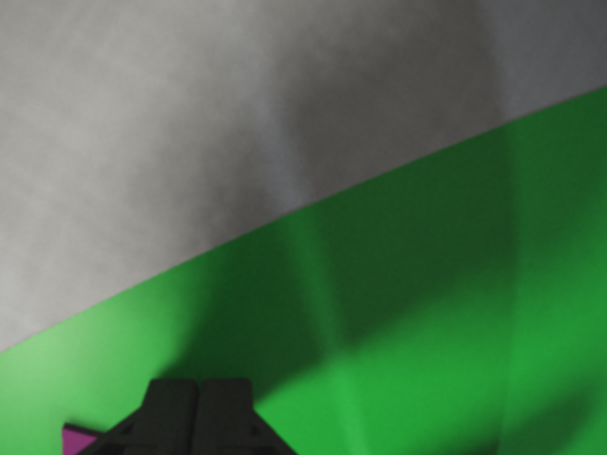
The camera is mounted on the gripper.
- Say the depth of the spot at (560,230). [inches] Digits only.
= 3.4
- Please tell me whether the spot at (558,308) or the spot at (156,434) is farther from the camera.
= spot at (558,308)
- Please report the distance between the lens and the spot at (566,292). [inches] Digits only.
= 3.7
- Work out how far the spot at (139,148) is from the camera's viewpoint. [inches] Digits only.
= 2.5
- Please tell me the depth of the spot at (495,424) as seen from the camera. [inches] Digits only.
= 3.9
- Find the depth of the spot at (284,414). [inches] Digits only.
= 3.3
